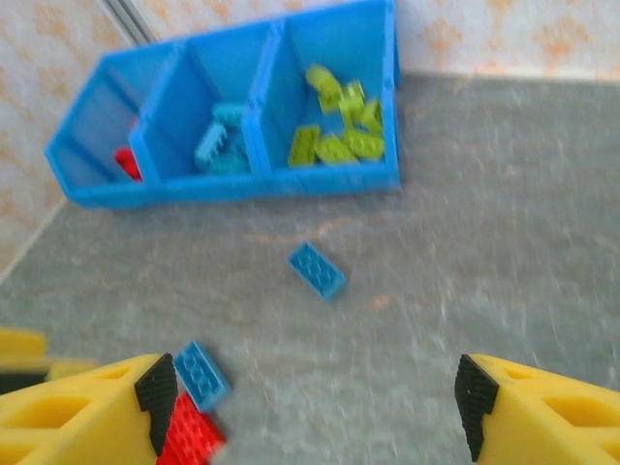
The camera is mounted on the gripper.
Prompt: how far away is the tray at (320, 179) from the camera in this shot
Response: It's 42.3 centimeters away.

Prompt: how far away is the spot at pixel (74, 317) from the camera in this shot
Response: It's 48.6 centimeters away.

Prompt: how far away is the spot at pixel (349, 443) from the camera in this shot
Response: It's 32.8 centimeters away.

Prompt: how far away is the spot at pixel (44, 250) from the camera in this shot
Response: It's 56.9 centimeters away.

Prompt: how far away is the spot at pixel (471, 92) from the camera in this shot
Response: It's 49.5 centimeters away.

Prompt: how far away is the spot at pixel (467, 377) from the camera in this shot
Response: It's 8.8 centimeters away.

